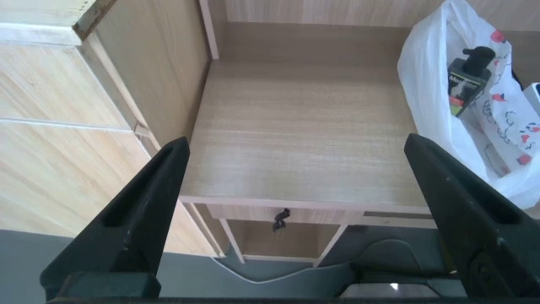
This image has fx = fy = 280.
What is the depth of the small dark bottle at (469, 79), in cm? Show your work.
Actual size ≈ 6.6 cm
Opposite edges: (451, 63), (481, 90)
Size in pixels = √((481 − 451)² + (90 − 63)²) = 40 px
Depth = focal length × actual size / size in pixels = 280 × 6.6 / 40 = 46.2 cm
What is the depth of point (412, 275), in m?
1.046
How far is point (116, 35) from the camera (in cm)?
30.6
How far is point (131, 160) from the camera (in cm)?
44.6
